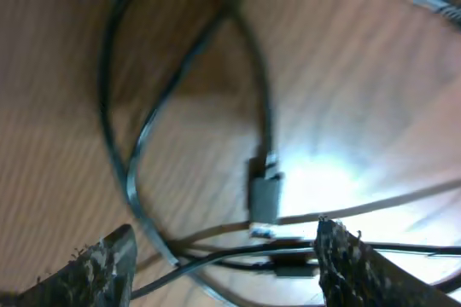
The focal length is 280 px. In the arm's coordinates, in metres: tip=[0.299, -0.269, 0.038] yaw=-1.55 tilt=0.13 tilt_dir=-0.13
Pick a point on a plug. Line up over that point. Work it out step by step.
Plug: pixel (265, 196)
Spot straight below the gripper: (217, 192)
Error right in the image: about 0.024 m
Error up in the image: about 0.000 m
Image right, in the arm's axes = (cos(yaw), sin(yaw)) = (cos(-1.55), sin(-1.55)) = (0.021, -1.000)
Image up, in the arm's axes = (-sin(yaw), cos(yaw)) = (1.000, 0.021)
Move = error right * image right + error up * image up = 0.024 * (0.021, -1.000) + 0.000 * (1.000, 0.021) = (0.001, -0.024) m
Target = tip + move = (0.299, -0.269) + (0.001, -0.024) = (0.300, -0.293) m
Length of the move = sqrt(0.001^2 + (-0.024)^2) = 0.024 m
Lined up already (within 0.02 m)? 0.024 >= 0.02, so no
